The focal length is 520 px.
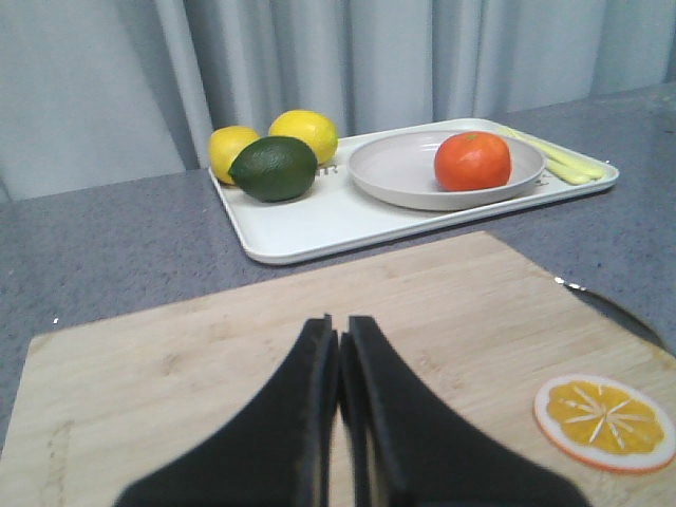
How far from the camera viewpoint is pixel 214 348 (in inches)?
11.92

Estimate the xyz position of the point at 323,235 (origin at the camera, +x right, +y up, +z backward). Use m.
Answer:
(-0.013, -0.004, -0.451)

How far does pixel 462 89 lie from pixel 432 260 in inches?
17.53

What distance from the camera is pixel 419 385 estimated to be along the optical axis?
0.09 meters

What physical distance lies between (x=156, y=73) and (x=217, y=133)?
0.12 m

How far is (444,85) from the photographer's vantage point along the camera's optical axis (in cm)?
75.1

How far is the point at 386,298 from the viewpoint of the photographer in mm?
338

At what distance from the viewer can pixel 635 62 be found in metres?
0.87

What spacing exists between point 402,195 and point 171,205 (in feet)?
0.79

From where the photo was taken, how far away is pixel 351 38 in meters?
0.69

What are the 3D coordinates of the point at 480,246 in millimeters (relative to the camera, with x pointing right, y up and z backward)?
(107, -13, -393)

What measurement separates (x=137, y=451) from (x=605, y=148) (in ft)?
1.93

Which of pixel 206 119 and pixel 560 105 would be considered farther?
pixel 560 105

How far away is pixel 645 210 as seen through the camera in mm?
464

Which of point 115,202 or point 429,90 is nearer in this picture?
point 115,202

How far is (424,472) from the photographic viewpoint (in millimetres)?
62

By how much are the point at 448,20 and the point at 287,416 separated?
0.73 meters

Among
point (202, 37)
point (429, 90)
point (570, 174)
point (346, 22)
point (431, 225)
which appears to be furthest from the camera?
point (429, 90)

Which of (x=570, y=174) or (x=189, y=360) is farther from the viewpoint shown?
(x=570, y=174)

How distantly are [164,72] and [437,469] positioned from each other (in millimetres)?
617

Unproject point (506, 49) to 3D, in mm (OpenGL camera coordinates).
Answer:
(246, 265, -764)

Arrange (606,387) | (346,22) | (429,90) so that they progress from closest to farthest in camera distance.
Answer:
1. (606,387)
2. (346,22)
3. (429,90)

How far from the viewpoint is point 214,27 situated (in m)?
0.61
